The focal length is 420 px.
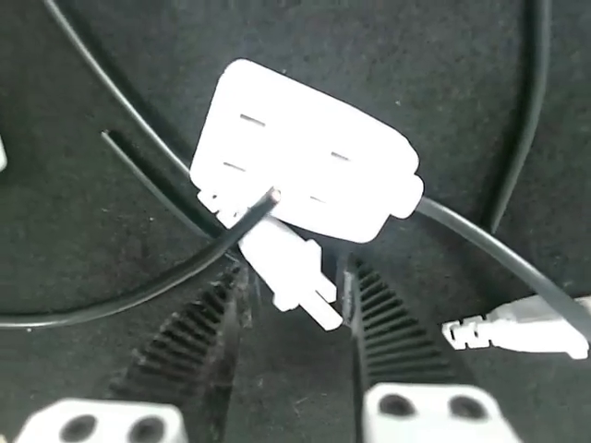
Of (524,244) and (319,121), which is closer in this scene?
(319,121)

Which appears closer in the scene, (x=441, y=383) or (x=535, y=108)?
(x=441, y=383)

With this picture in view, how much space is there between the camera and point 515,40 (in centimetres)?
10.8

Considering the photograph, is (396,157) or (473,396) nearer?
(473,396)

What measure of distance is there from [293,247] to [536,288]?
74mm

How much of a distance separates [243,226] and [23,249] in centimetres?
7.6

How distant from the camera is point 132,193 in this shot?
125mm

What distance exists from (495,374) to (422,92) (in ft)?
0.37

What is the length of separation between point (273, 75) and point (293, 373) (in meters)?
0.11

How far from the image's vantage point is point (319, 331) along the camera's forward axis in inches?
5.91

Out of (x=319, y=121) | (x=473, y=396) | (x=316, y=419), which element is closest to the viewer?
(x=473, y=396)

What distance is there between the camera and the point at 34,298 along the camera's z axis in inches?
5.58

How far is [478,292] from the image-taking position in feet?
0.47

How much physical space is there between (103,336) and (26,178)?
0.06 meters

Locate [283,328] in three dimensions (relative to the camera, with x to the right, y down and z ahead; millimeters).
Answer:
(-3, 41, 149)

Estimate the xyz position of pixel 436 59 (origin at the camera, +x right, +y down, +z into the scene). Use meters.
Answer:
(0.038, -0.040, 0.110)

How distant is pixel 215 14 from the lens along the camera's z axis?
104 millimetres

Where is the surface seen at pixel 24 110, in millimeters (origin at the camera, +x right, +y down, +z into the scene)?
(-72, -28, 114)

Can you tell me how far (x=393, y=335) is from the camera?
96 millimetres

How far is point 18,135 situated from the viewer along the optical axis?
117mm

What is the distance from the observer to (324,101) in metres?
0.10

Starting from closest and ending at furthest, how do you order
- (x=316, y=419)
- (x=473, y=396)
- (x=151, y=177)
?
(x=473, y=396), (x=151, y=177), (x=316, y=419)

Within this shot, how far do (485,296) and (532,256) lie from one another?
2.0 centimetres
